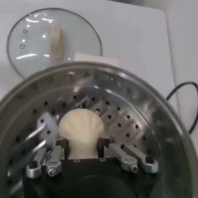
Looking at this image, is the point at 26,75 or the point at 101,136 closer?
the point at 101,136

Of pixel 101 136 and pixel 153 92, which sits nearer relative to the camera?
pixel 101 136

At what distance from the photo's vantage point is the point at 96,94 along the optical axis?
12.42 inches

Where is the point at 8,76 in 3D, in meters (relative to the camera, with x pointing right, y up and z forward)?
(-0.260, 0.066, 0.477)

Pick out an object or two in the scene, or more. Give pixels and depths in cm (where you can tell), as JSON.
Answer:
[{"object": "round glass lid", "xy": [29, 37]}, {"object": "shiny steel basket", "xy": [8, 134], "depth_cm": 25.5}]

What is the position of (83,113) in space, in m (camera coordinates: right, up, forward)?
(-0.022, -0.020, 0.237)

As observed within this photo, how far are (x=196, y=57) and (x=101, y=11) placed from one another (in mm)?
333

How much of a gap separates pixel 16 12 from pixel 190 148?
61.2 cm

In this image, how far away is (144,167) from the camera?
15.5 cm

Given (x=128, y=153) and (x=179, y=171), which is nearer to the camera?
(x=128, y=153)

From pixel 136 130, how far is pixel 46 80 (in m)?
0.172

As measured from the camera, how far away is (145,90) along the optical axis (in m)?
0.281

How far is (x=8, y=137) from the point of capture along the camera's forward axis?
0.836 feet

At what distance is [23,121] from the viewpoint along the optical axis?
27.3cm

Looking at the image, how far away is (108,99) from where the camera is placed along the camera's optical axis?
1.046ft

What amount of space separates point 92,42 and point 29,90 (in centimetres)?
35.2

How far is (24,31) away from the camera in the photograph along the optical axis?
0.534m

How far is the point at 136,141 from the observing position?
0.309 m
